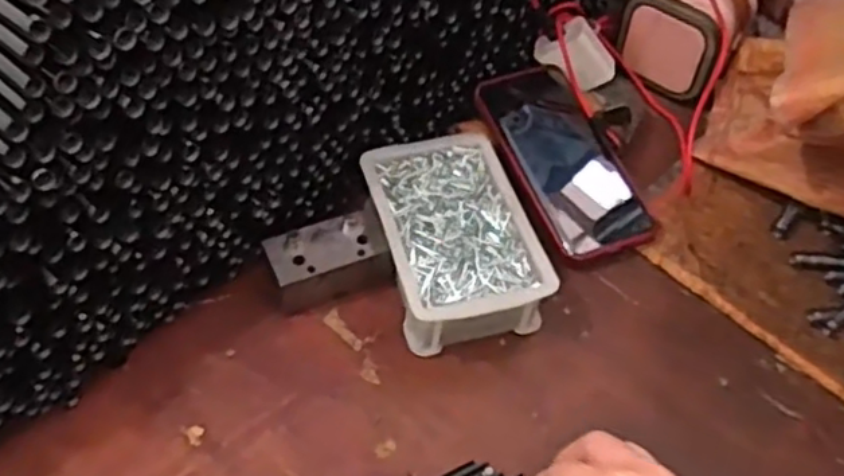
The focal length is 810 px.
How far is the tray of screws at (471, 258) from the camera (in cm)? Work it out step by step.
Edges: (437, 137), (489, 336)
Physical size ≈ 14.1 cm
Size in the image = √((489 - 437)² + (336 - 137)²) = 206 px
Distance = focal length · physical size / size in the image = 810 · 14.1 / 206 = 55.4 cm
